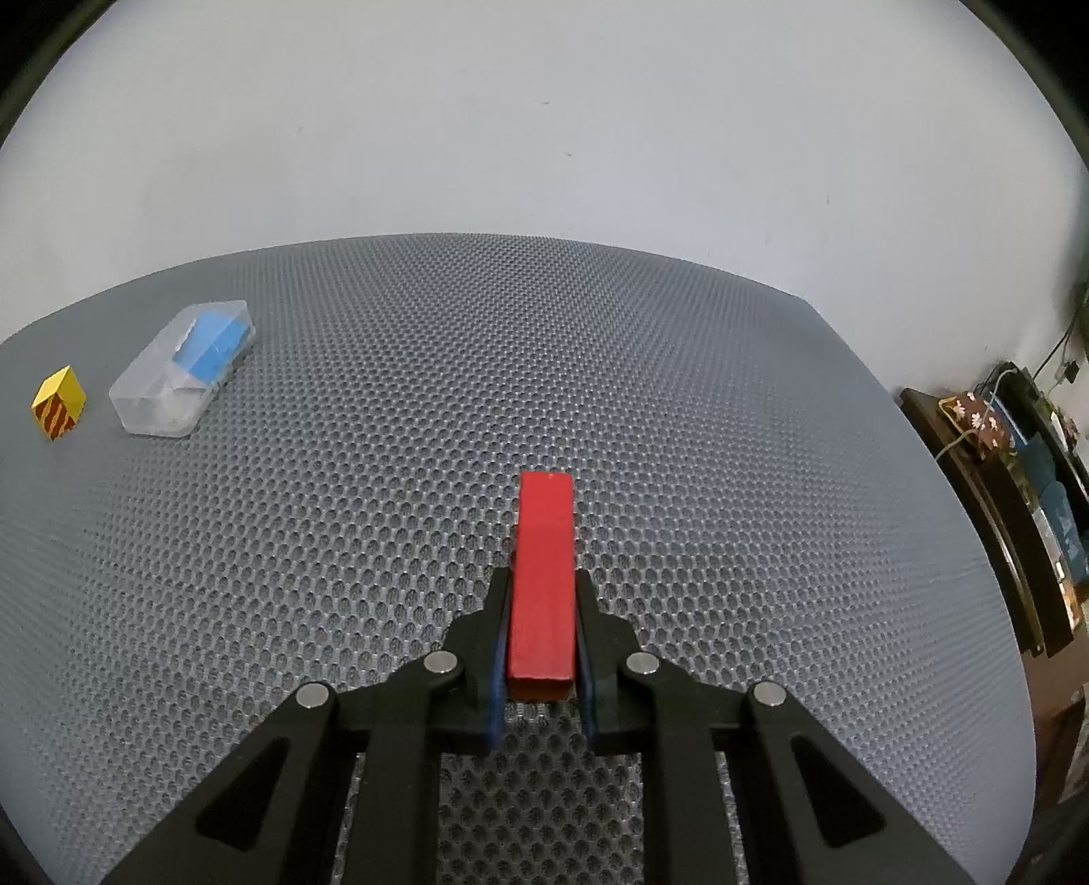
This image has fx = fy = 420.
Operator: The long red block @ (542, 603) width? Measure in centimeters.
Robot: It measures about 1.5 cm.
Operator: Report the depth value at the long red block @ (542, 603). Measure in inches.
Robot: The long red block @ (542, 603) sits about 3.9 in away.
